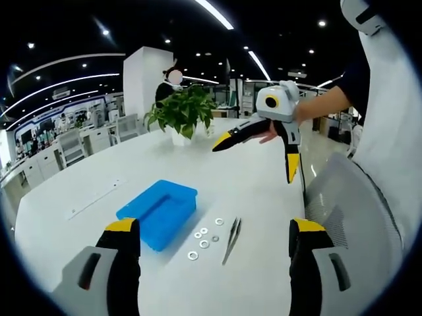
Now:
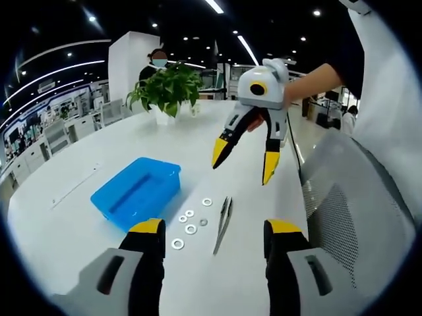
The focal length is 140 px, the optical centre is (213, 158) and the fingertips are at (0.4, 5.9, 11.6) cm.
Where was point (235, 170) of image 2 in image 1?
[245, 193]
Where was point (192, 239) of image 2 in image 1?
[205, 252]
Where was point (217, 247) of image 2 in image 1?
[225, 259]
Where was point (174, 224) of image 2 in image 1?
[190, 239]
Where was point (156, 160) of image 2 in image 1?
[175, 184]
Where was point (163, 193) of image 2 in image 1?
[181, 214]
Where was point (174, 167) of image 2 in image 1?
[191, 191]
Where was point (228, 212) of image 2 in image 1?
[237, 231]
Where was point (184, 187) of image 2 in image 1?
[199, 208]
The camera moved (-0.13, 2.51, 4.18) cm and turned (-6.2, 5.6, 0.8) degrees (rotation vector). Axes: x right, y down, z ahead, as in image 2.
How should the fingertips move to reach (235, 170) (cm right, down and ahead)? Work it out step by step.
Match in image 1: (245, 193)
Lens distortion: small
With the camera's turn undone = (245, 193) rotated by (6.2, -5.6, -0.8) degrees = (231, 176)
Disparity in y = 176 - 170 = 6 px, too small to triangulate
Depth by eye ≈ 35.5 cm
Right of the camera ≈ 5.4 cm
Down from the camera ≈ 3.2 cm
Offset = (right, down, depth) - fingertips = (5.4, 3.2, 35.5) - (0.4, 5.9, 11.6) = (5.0, -2.7, 23.9) cm
Is that point where the fingertips would close? no
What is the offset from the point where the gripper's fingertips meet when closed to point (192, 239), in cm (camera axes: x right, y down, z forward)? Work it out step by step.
Match in image 1: (205, 252)
Lens distortion: too large to triangulate
Depth by eye ≈ 18.9 cm
Right of the camera ≈ -3.4 cm
Down from the camera ≈ 12.7 cm
Offset = (right, down, depth) - fingertips = (-3.4, 12.7, 18.9) - (0.4, 5.9, 11.6) = (-3.8, 6.8, 7.3) cm
Is that point where the fingertips would close? no
